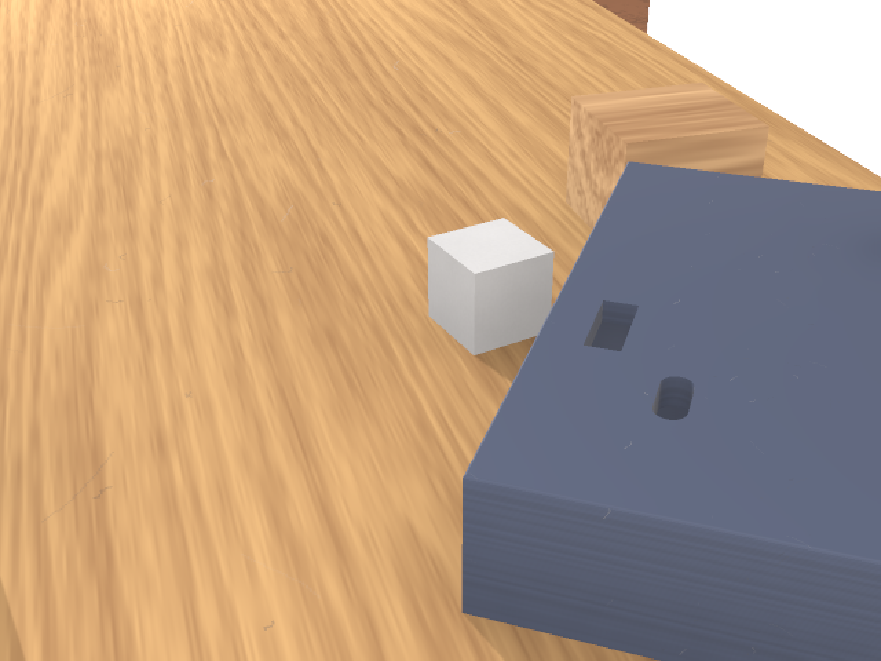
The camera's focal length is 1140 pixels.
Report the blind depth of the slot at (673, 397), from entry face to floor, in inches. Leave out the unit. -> 0.3
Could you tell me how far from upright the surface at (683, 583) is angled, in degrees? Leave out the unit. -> 0
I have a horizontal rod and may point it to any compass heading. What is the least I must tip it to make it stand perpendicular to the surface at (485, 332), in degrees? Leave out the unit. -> 0
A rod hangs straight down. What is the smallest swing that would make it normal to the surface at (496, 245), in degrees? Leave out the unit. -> 0
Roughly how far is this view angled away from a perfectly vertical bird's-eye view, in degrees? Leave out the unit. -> 59
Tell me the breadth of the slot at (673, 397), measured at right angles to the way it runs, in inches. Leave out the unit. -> 0.3
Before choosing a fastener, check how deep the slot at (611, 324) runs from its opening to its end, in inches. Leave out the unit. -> 0.2
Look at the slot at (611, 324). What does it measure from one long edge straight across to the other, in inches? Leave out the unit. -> 0.3
